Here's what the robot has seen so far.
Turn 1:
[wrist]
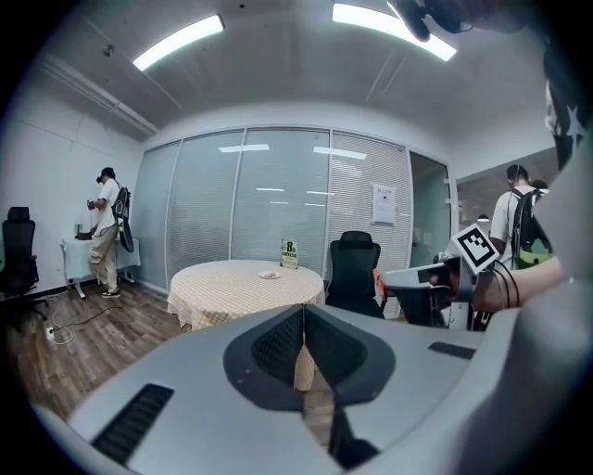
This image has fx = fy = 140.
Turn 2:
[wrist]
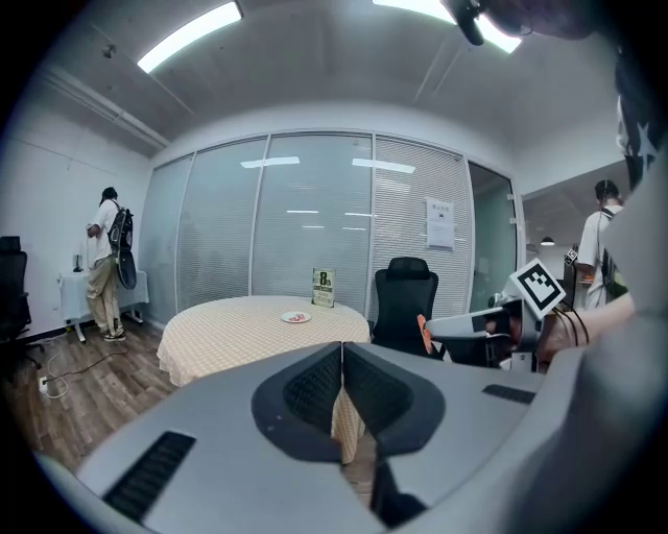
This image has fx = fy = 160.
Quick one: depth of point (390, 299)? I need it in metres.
1.23
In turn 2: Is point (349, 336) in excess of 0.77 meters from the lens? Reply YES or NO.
NO
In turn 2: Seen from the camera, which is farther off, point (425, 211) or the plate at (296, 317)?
point (425, 211)
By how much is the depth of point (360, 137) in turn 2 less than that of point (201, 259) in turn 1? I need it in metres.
0.21
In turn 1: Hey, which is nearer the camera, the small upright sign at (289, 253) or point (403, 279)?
point (403, 279)
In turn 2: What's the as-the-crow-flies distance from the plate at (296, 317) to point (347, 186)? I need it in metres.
1.20
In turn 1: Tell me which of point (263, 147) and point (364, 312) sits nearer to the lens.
point (364, 312)
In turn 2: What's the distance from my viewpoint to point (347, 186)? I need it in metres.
1.36
